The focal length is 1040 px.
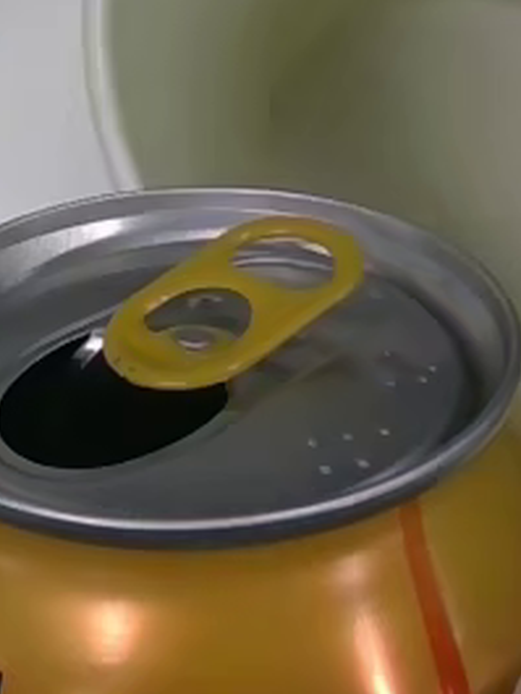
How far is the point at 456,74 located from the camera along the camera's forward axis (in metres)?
0.418

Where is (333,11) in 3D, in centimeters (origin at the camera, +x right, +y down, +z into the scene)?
(2.8, -13.0, 39.6)

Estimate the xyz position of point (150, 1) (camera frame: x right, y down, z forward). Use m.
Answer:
(-0.027, -0.086, 0.253)

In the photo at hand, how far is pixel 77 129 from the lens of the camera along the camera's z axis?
18.01 inches

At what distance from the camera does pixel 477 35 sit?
1.359 ft

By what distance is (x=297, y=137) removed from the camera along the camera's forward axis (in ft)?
1.376

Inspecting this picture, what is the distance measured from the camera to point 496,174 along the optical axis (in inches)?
16.40

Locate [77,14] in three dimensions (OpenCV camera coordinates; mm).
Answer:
(-83, -151, 457)

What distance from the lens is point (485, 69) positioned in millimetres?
416

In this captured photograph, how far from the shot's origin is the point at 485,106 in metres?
0.417

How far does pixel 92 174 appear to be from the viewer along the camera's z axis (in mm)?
458

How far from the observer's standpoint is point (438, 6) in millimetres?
413
